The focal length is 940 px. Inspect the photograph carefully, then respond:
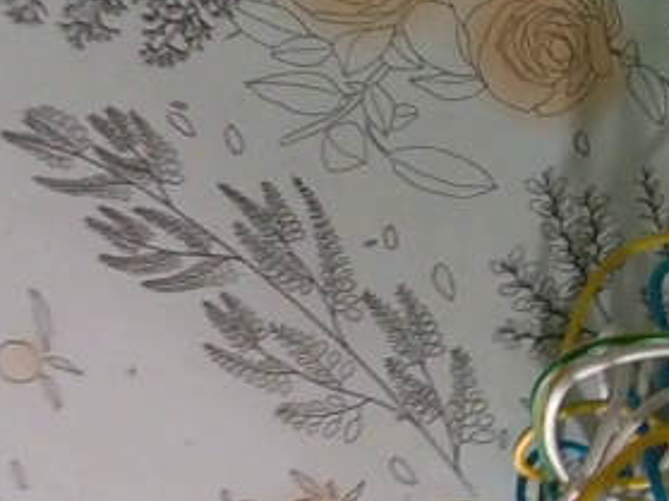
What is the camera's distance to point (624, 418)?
18.1cm

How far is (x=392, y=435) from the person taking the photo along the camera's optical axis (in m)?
0.183

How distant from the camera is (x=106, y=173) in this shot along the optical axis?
0.556 feet

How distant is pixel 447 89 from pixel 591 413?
0.218 feet

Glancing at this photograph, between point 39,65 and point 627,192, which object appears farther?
point 627,192

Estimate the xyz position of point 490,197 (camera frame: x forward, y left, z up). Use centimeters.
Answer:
(18.2, -2.9, 1.0)

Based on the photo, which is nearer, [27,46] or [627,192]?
[27,46]

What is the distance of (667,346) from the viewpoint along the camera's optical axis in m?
0.178

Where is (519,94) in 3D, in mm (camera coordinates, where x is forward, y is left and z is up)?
(181, -34, 29)

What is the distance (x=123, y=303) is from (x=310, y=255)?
0.036m

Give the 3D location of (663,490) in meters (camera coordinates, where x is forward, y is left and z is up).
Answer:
(0.181, -0.058, -0.043)

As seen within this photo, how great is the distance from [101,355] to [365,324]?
50mm

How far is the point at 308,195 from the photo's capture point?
176mm

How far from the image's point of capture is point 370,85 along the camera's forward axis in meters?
0.177

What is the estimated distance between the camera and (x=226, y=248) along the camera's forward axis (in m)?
0.175

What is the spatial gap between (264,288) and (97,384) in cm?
3.6

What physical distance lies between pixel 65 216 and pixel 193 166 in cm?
2.5

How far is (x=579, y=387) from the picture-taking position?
187 millimetres

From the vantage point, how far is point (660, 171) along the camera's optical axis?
0.187m

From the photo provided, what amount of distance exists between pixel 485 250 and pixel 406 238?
0.015 metres
